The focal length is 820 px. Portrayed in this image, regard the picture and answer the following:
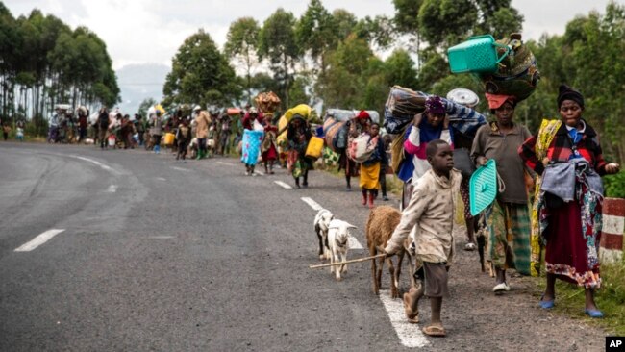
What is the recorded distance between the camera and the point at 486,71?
800 cm

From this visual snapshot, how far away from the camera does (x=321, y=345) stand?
19.5 feet

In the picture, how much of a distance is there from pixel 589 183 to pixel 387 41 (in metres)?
63.4

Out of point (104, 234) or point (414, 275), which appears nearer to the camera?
point (414, 275)

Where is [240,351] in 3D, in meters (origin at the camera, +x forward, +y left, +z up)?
(5.83, 0.51, -1.24)

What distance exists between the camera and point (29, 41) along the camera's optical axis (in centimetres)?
7506

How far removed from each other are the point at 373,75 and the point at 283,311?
187 ft

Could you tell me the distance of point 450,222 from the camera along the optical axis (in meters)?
6.52

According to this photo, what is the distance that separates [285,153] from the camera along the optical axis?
81.4 ft

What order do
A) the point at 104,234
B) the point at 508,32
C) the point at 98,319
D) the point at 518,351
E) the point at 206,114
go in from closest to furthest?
the point at 518,351
the point at 98,319
the point at 104,234
the point at 206,114
the point at 508,32

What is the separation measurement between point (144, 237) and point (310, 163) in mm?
7639

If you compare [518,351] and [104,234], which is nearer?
[518,351]

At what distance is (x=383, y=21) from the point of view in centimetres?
6825

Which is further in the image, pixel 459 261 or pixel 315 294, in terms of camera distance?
pixel 459 261

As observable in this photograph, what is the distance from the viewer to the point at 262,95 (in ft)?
73.4

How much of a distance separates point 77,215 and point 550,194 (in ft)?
30.9

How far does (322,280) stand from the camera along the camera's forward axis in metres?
8.52

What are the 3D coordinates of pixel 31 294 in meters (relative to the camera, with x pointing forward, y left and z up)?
(7.77, 2.66, -1.12)

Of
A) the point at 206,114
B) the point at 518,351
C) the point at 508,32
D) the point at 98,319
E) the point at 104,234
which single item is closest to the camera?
the point at 518,351

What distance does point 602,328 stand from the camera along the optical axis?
6469mm

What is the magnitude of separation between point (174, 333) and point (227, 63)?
57.2 m

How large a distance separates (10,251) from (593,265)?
278 inches

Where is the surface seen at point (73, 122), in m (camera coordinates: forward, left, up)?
(53.09, 15.42, 3.44)
